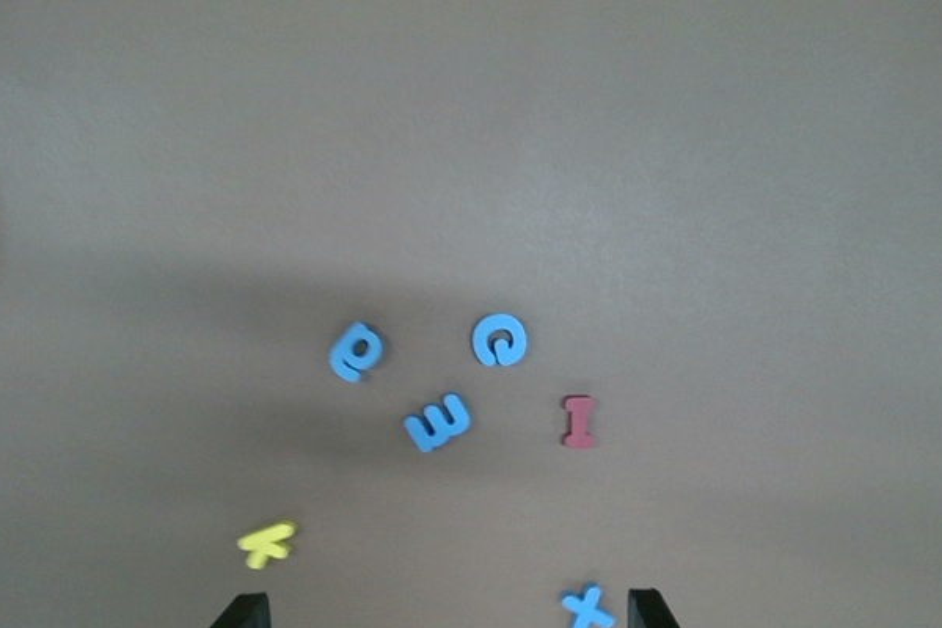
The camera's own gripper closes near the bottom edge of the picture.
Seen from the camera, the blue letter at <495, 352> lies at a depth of 364 millimeters.
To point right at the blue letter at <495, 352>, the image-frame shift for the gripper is up.
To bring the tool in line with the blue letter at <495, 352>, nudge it right.
